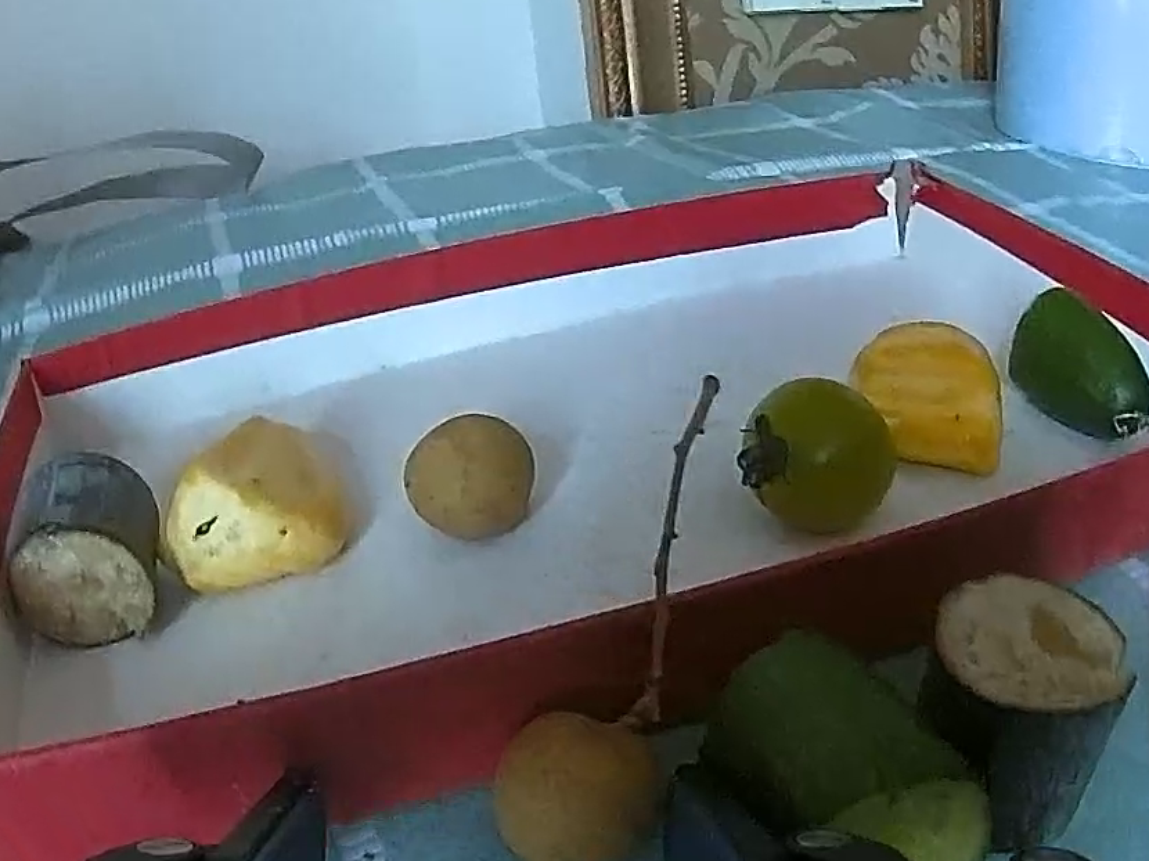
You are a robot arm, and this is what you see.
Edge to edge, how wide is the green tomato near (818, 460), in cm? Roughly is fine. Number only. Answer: 3
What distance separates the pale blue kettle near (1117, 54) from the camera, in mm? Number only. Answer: 476
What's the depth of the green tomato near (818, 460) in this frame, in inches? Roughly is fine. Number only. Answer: 8
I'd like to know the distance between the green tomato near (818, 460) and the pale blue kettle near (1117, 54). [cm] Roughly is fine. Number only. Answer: 47
